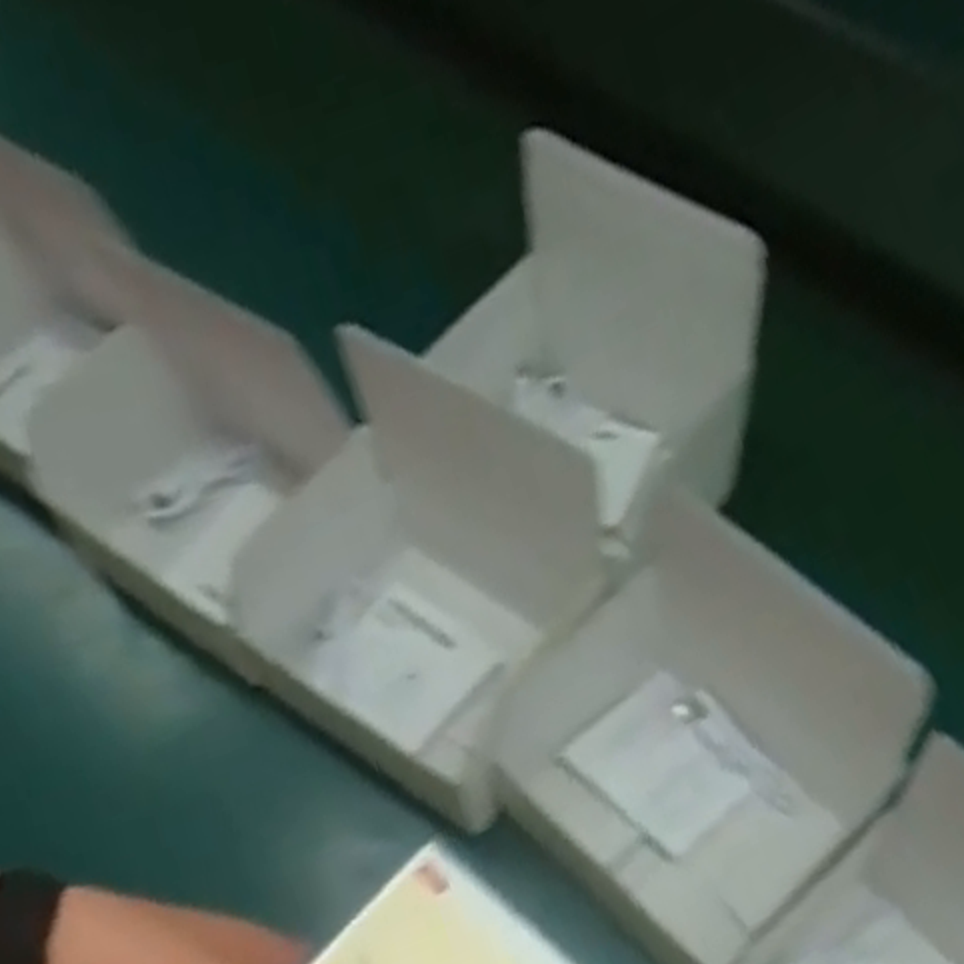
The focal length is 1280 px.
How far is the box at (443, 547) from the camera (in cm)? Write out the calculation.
Endpoints: (497, 404), (335, 737)
Physical span ≈ 18.1 cm
Apparent span = √((497 - 335)² + (737 - 404)²) = 370 px
Distance from the camera = focal length × physical span / apparent span = 1280 × 18.1 / 370 = 62.6 cm
